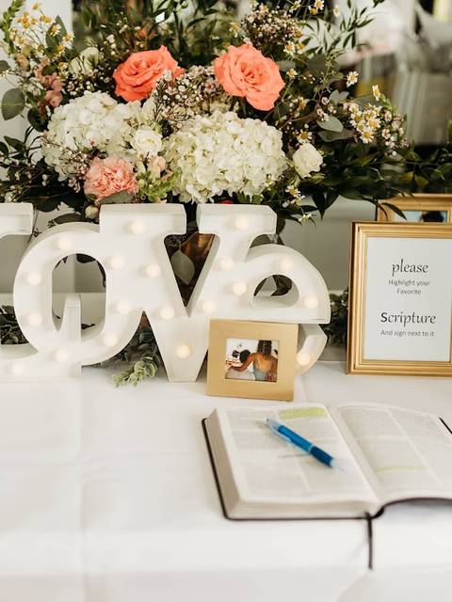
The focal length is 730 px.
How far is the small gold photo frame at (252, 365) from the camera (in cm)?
112.2
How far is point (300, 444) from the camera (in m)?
0.93
